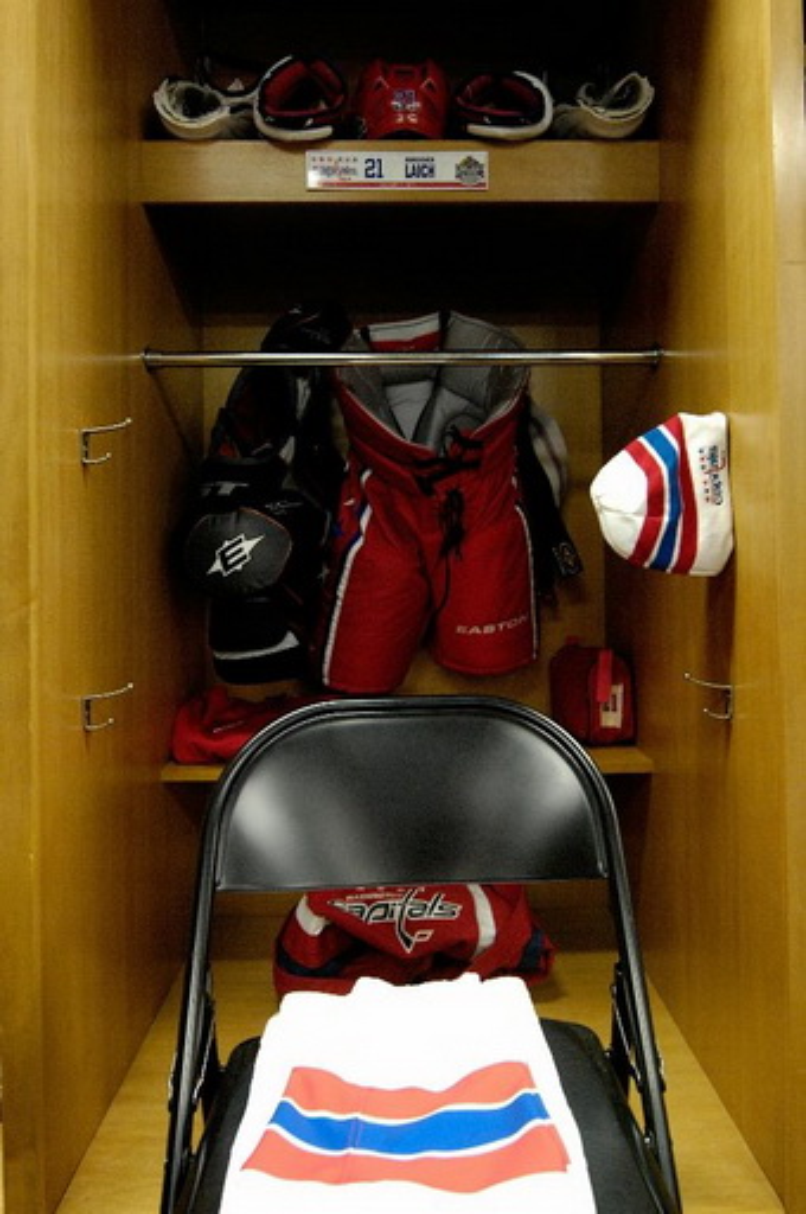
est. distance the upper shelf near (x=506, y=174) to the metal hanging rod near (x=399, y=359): 0.37 metres
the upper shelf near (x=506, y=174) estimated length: 0.86 metres
